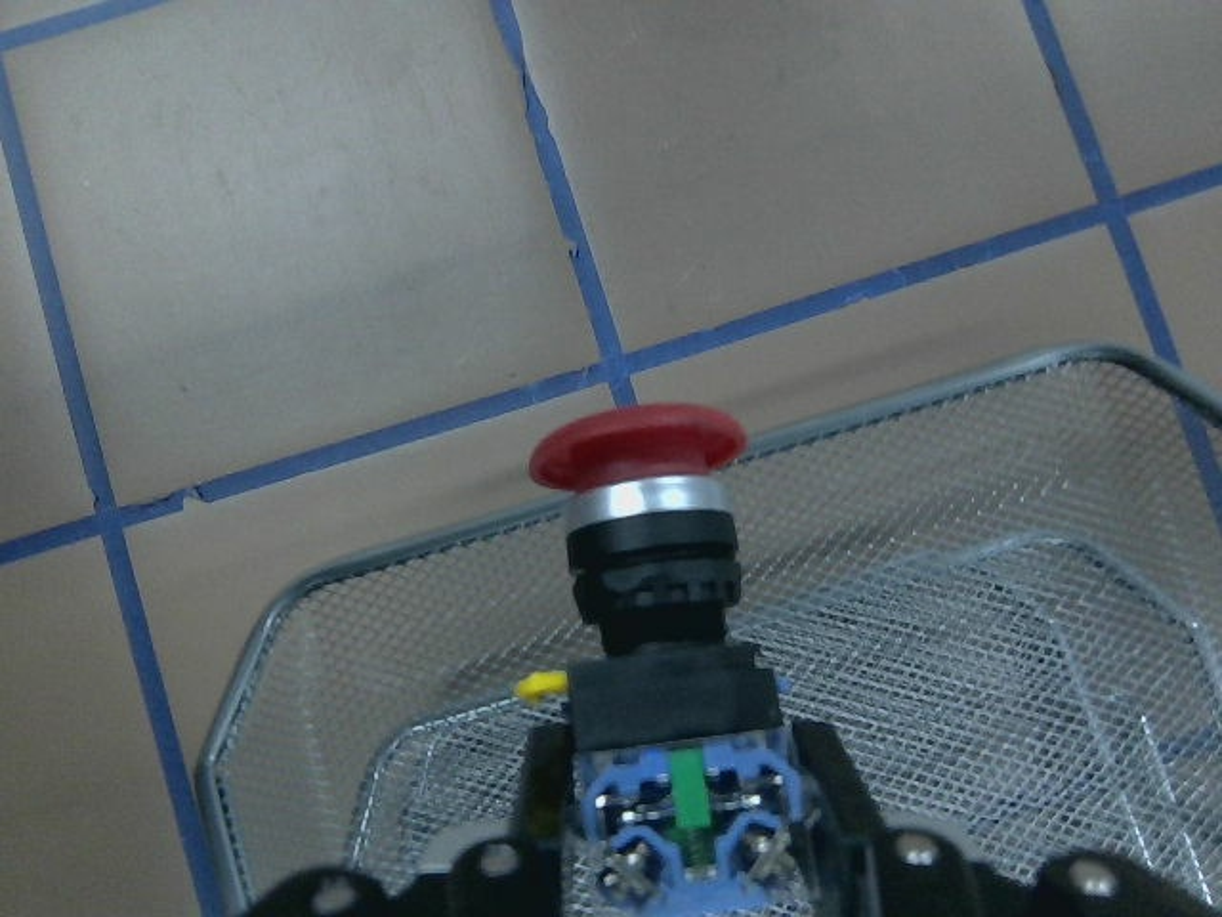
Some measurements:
Guess the length of the red cap near (652,440). In mm, please. -> 39 mm.
The red cap near (652,440): how wide (mm)? -> 13 mm.
